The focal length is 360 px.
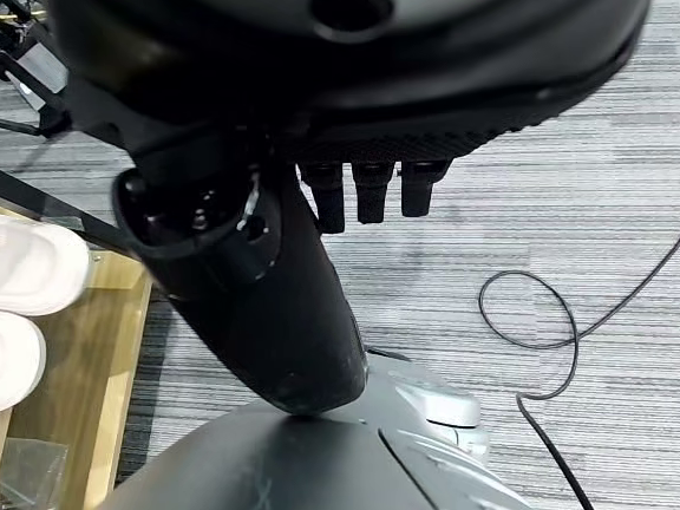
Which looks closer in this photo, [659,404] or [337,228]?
[337,228]

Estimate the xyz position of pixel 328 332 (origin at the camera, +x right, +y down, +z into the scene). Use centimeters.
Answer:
(-0.3, 2.1, 9.6)

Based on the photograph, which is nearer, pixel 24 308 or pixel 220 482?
pixel 220 482

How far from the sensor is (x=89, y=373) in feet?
1.584

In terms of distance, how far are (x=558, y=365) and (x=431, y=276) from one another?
20.6cm

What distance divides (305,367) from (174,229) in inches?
2.16

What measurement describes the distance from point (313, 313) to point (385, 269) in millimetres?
491

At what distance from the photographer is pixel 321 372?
0.342 feet

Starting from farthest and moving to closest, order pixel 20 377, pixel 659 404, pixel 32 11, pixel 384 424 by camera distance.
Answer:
pixel 32 11
pixel 659 404
pixel 20 377
pixel 384 424

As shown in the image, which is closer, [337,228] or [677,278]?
[337,228]

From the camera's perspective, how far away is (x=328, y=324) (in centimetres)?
9.5

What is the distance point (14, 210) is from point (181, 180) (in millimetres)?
382

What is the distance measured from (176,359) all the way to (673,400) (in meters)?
0.708

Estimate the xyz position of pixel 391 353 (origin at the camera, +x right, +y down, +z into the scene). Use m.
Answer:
(0.075, 0.146, 0.531)

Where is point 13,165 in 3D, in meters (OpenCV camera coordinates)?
(-0.692, -0.189, 0.737)

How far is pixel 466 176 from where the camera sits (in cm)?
59.8

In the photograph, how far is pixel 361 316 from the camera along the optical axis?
556 millimetres

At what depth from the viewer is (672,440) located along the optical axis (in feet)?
1.504

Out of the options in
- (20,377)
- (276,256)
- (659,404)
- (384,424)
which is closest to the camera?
(276,256)

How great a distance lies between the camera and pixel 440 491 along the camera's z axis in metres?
0.089

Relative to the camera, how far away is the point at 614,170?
559 millimetres

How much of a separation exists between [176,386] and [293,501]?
570 millimetres

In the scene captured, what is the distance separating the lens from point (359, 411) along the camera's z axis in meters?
0.148
